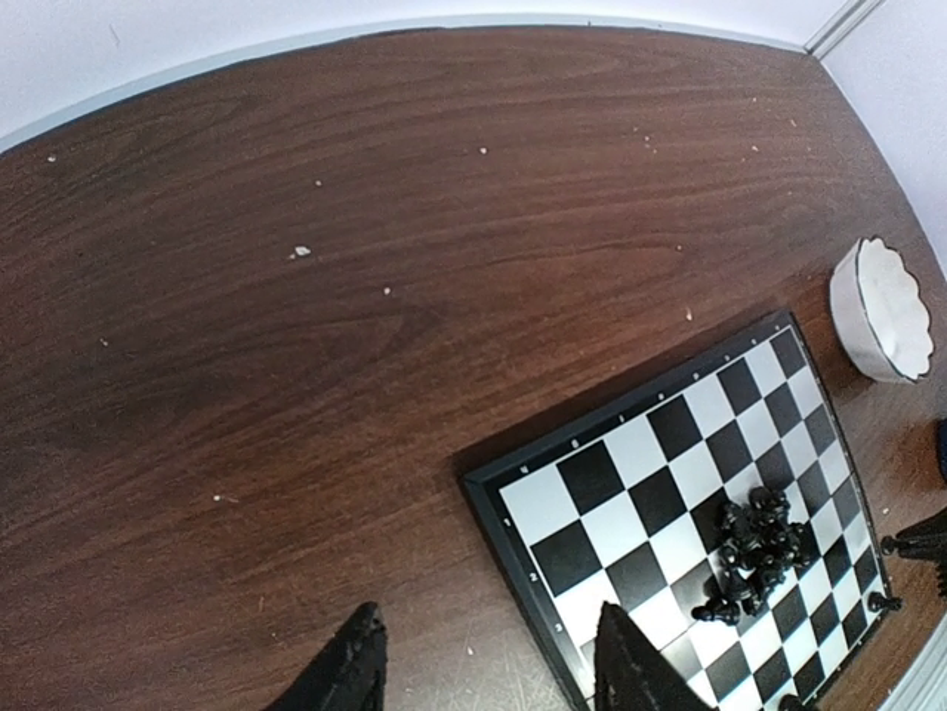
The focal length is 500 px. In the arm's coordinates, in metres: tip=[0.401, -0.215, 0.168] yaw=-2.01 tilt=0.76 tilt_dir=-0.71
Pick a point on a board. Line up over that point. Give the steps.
Board: pixel (600, 511)
Where the gripper would land: (415, 564)
Offset right in the image: about 0.095 m
Offset up in the image: about 0.028 m
Image right, in the arm's axes = (cos(yaw), sin(yaw)) = (cos(-2.01), sin(-2.01)) = (-0.425, -0.905)
Image up, in the arm's axes = (-sin(yaw), cos(yaw)) = (0.905, -0.425)
Move = offset right * image right + offset up * image up = 0.095 * (-0.425, -0.905) + 0.028 * (0.905, -0.425) = (-0.015, -0.098) m
New position = tip + move = (0.401, -0.215) + (-0.015, -0.098) = (0.386, -0.313) m
Length of the move = sqrt((-0.015)^2 + (-0.098)^2) = 0.099 m
Lined up before moving (within 0.02 m)? 0.099 >= 0.02, so no
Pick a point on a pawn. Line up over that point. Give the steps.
Pawn: pixel (879, 603)
Where the gripper would land: (415, 564)
Offset right in the image: about 0.355 m
Offset up in the image: about -0.067 m
Image right, in the arm's axes = (cos(yaw), sin(yaw)) = (cos(-2.01), sin(-2.01)) = (-0.425, -0.905)
Image up, in the arm's axes = (-sin(yaw), cos(yaw)) = (0.905, -0.425)
Move = offset right * image right + offset up * image up = 0.355 * (-0.425, -0.905) + (-0.067) * (0.905, -0.425) = (-0.212, -0.293) m
New position = tip + move = (0.401, -0.215) + (-0.212, -0.293) = (0.189, -0.508) m
Length of the move = sqrt((-0.212)^2 + (-0.293)^2) = 0.362 m
Lined up before moving (within 0.02 m)? 0.362 >= 0.02, so no
